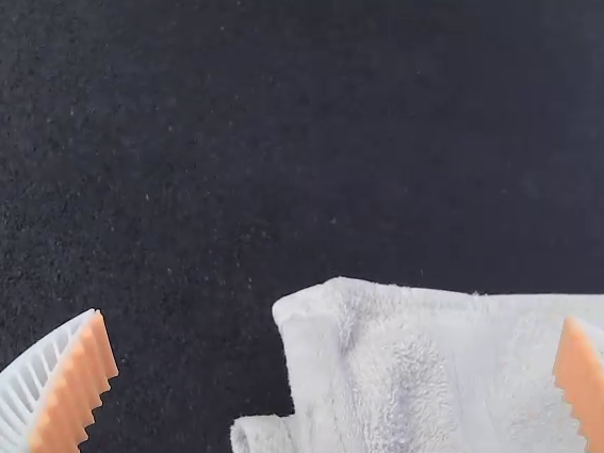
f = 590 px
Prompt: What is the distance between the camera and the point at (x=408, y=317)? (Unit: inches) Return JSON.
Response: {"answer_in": 8.3}

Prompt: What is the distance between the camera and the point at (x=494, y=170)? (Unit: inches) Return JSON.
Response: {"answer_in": 10.3}

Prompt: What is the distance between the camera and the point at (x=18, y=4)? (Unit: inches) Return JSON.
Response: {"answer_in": 8.6}

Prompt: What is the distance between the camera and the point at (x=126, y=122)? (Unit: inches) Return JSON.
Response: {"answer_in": 8.4}

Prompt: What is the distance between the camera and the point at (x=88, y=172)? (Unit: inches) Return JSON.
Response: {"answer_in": 8.0}

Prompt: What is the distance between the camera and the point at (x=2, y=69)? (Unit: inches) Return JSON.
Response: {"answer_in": 8.1}

